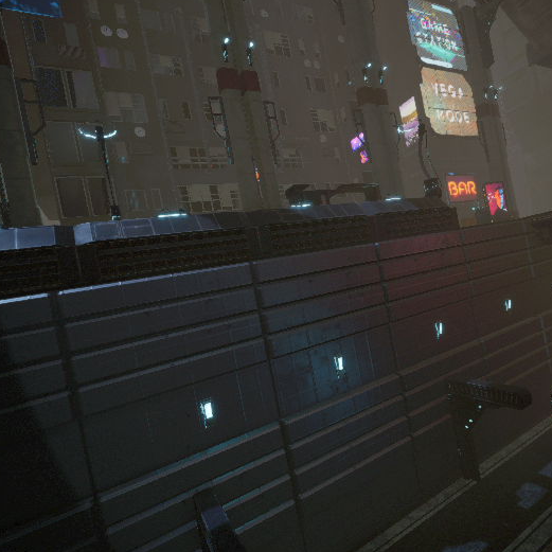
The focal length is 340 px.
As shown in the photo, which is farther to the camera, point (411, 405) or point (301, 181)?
point (301, 181)

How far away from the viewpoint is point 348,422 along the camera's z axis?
13.5 metres

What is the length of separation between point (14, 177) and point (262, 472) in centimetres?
1426

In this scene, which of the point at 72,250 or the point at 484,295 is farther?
the point at 484,295

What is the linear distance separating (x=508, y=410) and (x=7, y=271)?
23317 mm

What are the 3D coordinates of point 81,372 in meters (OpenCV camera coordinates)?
(-5.50, 2.75, 9.93)

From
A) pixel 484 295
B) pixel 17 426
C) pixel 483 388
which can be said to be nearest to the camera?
pixel 17 426

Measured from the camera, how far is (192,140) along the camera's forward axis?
77.5 ft

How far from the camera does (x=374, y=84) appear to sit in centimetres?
2204

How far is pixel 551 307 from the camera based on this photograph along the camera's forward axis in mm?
20859

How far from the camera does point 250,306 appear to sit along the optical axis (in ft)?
40.1

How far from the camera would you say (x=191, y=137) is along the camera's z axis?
23.6 metres

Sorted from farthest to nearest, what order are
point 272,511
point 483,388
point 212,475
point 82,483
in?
1. point 483,388
2. point 272,511
3. point 212,475
4. point 82,483

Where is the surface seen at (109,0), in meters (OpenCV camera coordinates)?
(-10.38, -17.31, 22.36)

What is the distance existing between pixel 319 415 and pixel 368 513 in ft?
16.2

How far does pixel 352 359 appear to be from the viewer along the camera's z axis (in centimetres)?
1406

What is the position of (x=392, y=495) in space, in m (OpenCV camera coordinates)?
(5.07, 9.50, 14.21)

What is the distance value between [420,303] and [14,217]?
17161mm

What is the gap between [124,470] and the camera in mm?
10281

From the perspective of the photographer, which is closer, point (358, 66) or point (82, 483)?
point (82, 483)

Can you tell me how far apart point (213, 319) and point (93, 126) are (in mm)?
15236

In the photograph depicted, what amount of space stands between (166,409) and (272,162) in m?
13.0

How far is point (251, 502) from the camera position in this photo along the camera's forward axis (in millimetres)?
11498
